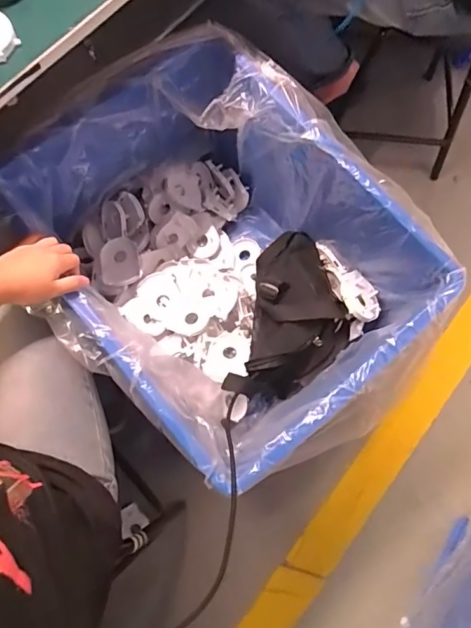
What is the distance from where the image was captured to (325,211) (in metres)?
0.706

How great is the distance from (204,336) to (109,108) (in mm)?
358

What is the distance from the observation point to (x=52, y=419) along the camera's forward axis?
50.9 centimetres

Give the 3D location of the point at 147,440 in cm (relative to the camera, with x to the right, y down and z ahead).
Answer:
(-19.0, 27.3, 95.9)

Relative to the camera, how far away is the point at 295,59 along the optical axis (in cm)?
93.1

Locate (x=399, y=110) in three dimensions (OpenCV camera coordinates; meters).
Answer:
(0.386, -0.479, 1.045)

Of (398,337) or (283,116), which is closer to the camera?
(398,337)

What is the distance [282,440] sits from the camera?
0.512 metres

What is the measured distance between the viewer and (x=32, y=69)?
1.438 ft

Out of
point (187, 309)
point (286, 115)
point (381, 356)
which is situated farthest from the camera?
point (187, 309)

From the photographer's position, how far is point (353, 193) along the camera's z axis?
62.6cm

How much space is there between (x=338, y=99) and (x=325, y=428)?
0.794 meters

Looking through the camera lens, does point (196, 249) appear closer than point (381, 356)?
No

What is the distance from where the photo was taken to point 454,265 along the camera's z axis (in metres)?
0.578

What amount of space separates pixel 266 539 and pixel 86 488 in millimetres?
619

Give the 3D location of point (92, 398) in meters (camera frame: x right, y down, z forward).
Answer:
(-0.182, 0.107, 0.562)

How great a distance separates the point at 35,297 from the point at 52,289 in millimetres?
20

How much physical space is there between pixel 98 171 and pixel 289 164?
0.301 metres

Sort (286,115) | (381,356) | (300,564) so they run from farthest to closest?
(300,564) > (286,115) > (381,356)

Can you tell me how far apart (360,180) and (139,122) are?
346mm

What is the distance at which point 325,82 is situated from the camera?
1.001m

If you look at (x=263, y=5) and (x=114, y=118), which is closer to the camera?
(x=114, y=118)

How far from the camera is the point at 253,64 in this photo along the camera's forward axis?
639 millimetres
